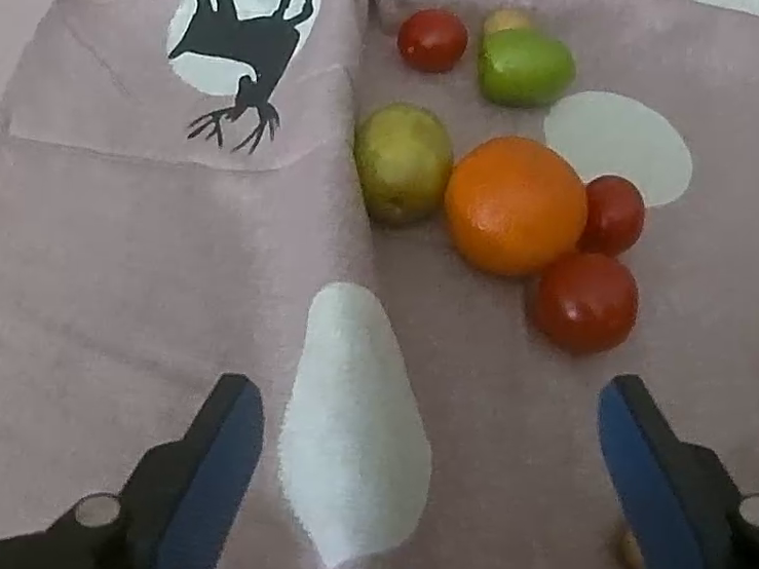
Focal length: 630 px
From where this photo was taken, how far away is the green fruit at column 401, row 145 in centimetres? That's 19.5 centimeters.
Can I get the width of the red tomato at column 583, row 298 in centimetres? I'd say 3.3 centimeters.
please estimate depth for the red tomato at column 583, row 298
Use centimetres. Roughly 17.5 centimeters.
